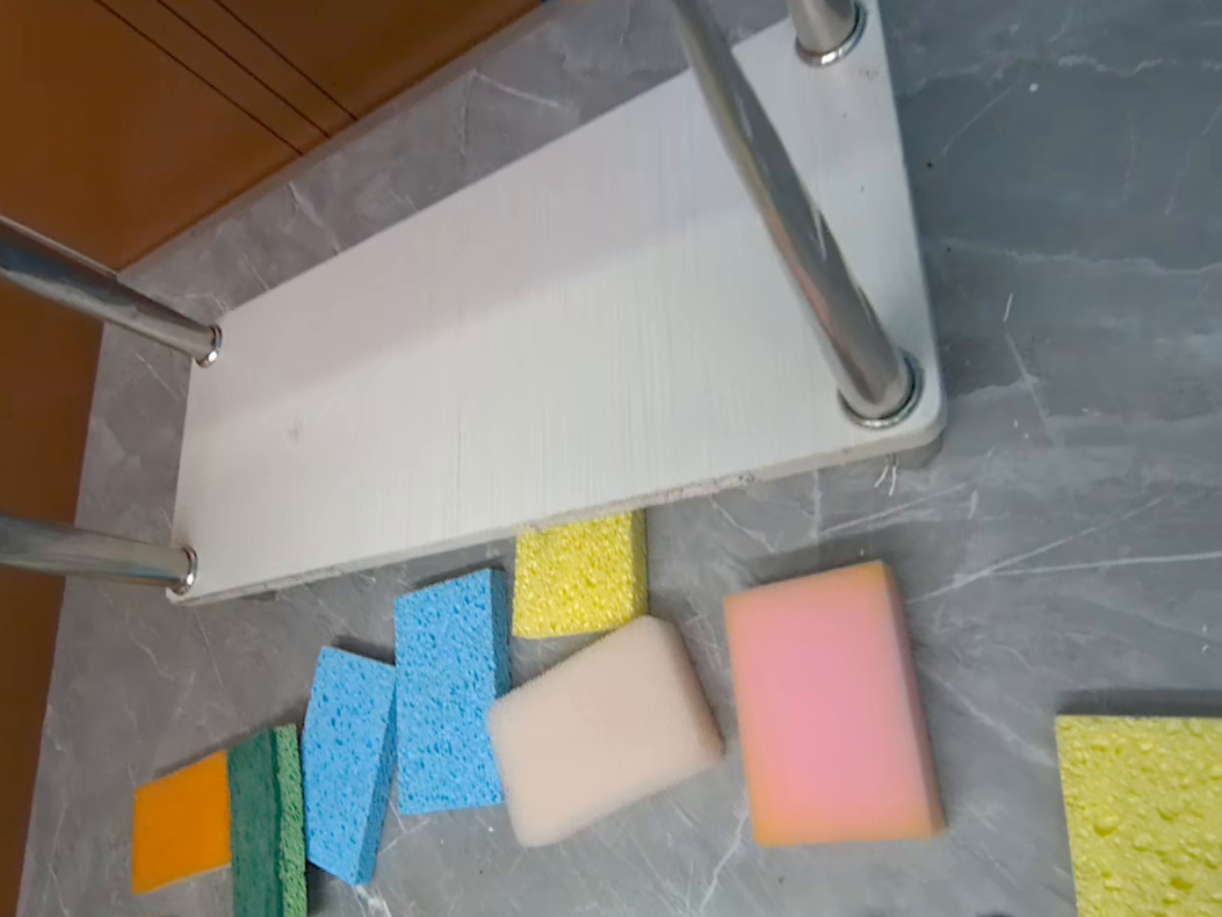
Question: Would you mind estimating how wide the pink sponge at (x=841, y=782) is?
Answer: 7.3 cm.

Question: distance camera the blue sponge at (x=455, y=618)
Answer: 45.7 cm.

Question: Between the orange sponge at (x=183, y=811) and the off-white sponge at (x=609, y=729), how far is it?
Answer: 35.7 cm.

